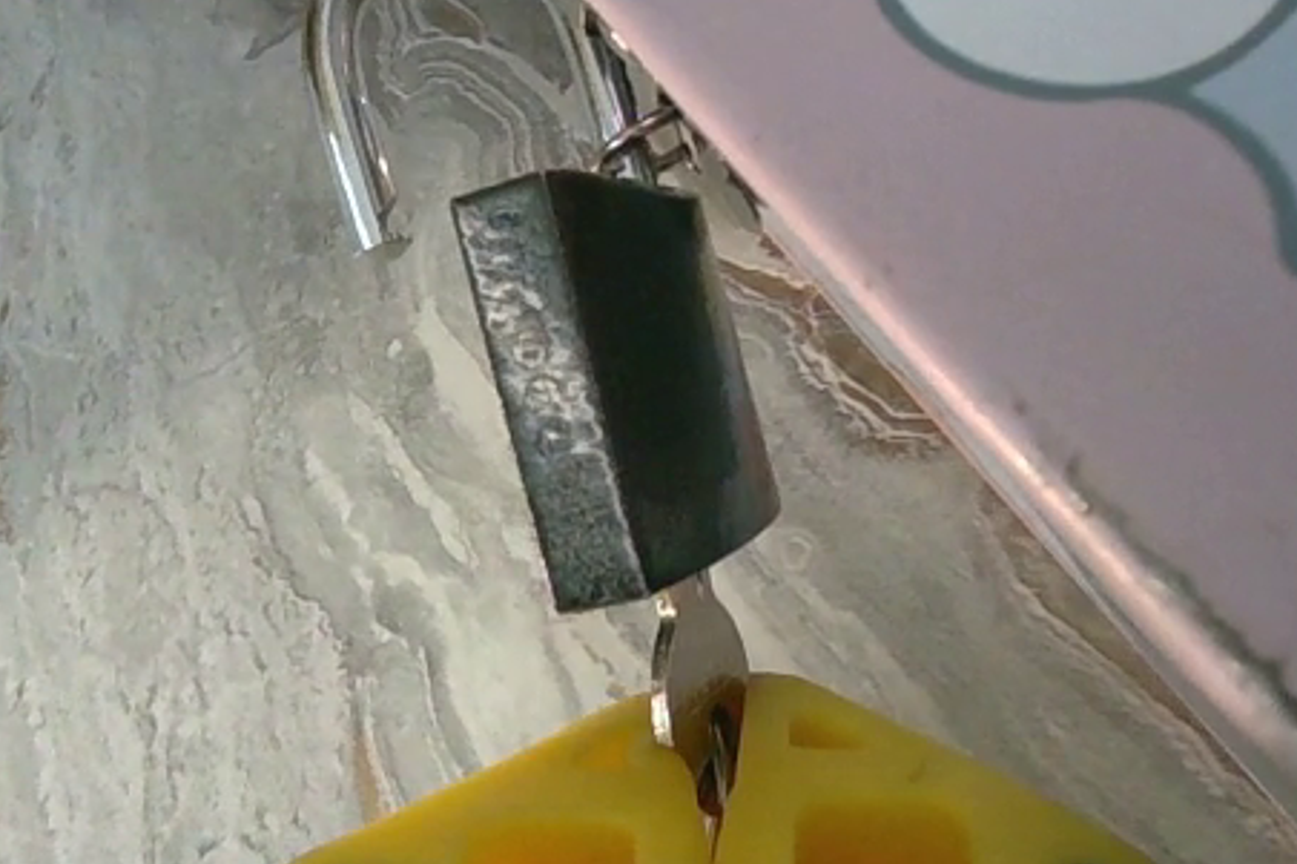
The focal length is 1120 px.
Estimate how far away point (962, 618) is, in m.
0.12
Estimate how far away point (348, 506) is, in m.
0.15
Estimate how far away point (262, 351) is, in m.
0.17
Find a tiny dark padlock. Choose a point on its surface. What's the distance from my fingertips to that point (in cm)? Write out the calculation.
Where the fingertips would meet: pixel (713, 750), depth ≈ 9.3 cm
Tiny dark padlock: pixel (592, 268), depth ≈ 7.7 cm
Forward = object depth − fingertip depth = 7.7 − 9.3 = -1.6 cm
Right of the fingertips ≈ -0.8 cm
Down from the fingertips ≈ -3.9 cm
Total distance = √(forward² + right² + down²) = √((-1.6)² + (-0.8)² + (-3.9)²) = 4.3 cm
